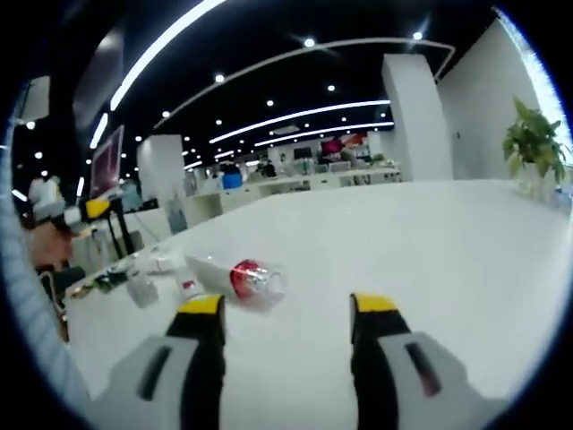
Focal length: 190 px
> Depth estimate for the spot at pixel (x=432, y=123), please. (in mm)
1730 millimetres
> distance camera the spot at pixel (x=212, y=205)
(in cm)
351 centimetres
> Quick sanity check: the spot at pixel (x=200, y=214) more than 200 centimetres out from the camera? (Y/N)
Y
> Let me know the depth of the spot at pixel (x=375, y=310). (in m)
0.08 metres
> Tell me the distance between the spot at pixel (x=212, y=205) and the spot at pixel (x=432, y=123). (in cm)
399 centimetres
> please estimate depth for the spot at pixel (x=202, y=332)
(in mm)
66 millimetres
